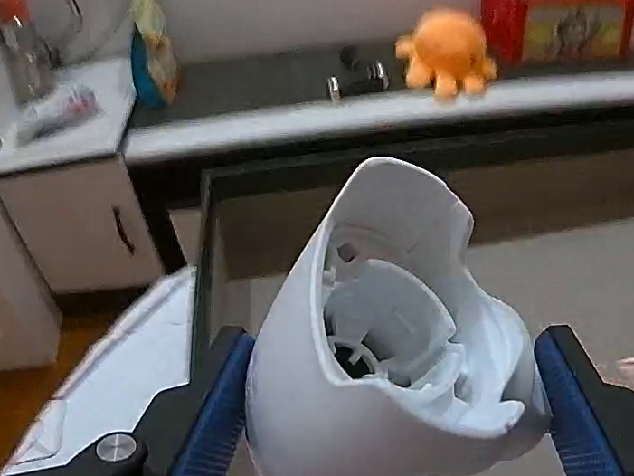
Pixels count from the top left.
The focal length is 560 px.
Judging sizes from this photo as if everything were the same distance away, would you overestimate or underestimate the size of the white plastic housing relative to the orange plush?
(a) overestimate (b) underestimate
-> a
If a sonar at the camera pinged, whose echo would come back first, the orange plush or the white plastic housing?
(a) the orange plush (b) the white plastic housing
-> b
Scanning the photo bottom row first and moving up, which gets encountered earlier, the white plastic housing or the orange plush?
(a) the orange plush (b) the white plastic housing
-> b
